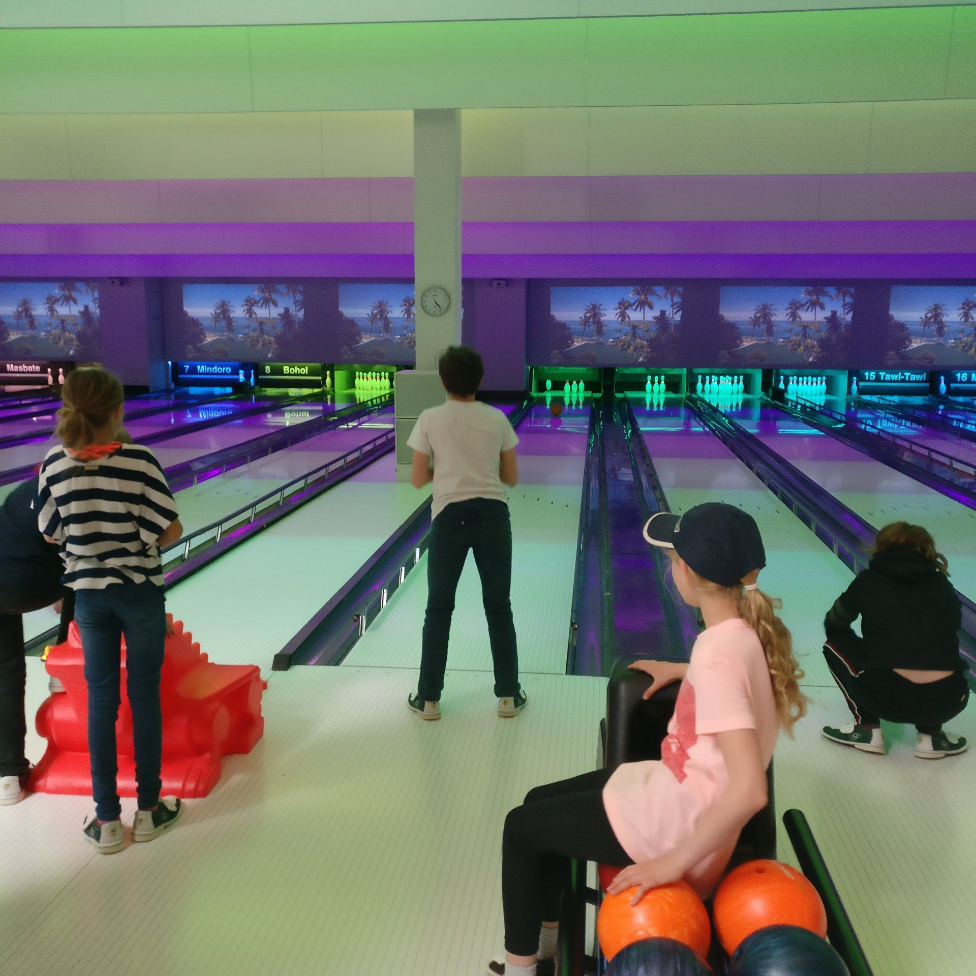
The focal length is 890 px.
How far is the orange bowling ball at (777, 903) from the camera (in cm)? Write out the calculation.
Edge pixels: (713, 910), (825, 910)
Physical span ≈ 16.9 cm
Span in pixels = 825 - 713 = 112 px
Distance = focal length * physical span / span in pixels = 890 * 16.9 / 112 = 134.3 cm
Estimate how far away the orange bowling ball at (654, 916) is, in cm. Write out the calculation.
Edge pixels: (597, 922), (710, 922)
Physical span ≈ 16.6 cm
Span in pixels = 710 - 597 = 113 px
Distance = focal length * physical span / span in pixels = 890 * 16.6 / 113 = 130.7 cm
